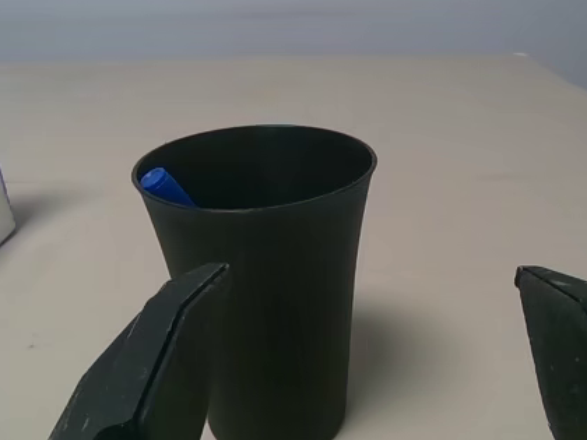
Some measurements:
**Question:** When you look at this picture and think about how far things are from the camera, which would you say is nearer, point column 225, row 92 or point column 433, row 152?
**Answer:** point column 433, row 152

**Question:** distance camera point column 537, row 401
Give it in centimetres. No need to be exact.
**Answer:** 24 cm

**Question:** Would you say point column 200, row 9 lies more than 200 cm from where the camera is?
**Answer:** no

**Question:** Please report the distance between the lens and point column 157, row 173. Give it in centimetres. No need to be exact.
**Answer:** 18 cm

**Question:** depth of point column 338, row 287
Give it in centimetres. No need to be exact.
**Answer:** 19 cm

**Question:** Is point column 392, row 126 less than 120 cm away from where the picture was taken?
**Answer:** yes

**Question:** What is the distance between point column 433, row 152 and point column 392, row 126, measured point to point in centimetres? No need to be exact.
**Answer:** 10 cm

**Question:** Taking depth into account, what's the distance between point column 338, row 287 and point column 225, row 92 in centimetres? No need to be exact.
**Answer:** 65 cm

